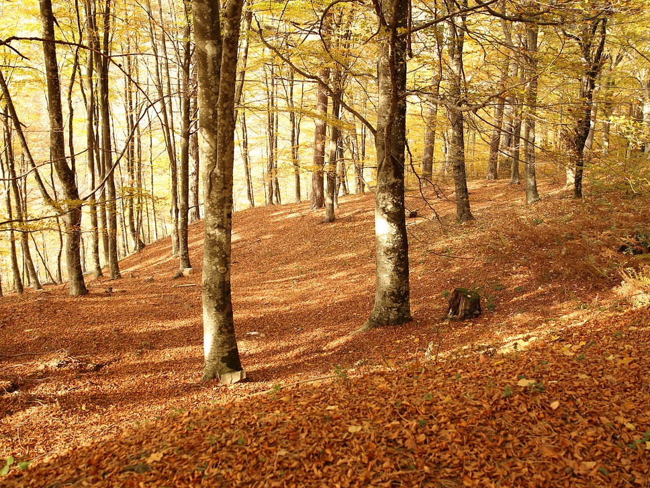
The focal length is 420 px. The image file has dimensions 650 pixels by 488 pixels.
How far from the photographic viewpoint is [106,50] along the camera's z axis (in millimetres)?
12513

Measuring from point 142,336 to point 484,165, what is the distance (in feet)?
84.6

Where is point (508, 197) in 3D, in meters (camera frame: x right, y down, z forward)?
(7.49, -1.92, 16.99)

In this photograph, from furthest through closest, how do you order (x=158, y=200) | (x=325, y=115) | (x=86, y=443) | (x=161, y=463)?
1. (x=325, y=115)
2. (x=158, y=200)
3. (x=86, y=443)
4. (x=161, y=463)

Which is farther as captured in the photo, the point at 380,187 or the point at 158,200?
the point at 158,200

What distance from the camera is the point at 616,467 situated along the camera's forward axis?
291 centimetres

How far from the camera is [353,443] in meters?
3.38

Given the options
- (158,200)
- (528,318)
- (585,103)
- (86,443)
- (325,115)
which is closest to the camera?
(86,443)

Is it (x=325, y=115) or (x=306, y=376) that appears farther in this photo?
(x=325, y=115)

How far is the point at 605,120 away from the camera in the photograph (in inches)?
225

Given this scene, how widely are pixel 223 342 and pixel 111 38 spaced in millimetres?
12311

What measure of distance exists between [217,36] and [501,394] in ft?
17.9

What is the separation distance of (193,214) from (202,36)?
2171cm

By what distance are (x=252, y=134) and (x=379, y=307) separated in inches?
1557

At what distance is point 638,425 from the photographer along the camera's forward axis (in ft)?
10.7

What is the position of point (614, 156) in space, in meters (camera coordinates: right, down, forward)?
(5.17, -1.57, 7.39)

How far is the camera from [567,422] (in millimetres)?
3410

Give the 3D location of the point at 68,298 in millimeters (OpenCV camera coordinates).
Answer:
(-6339, 1322, 10544)

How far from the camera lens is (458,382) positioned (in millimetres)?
4301

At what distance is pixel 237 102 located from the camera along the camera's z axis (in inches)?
584

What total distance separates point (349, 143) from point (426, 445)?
16.3m

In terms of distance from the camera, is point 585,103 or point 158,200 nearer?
point 585,103

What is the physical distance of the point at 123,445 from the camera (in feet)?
12.9
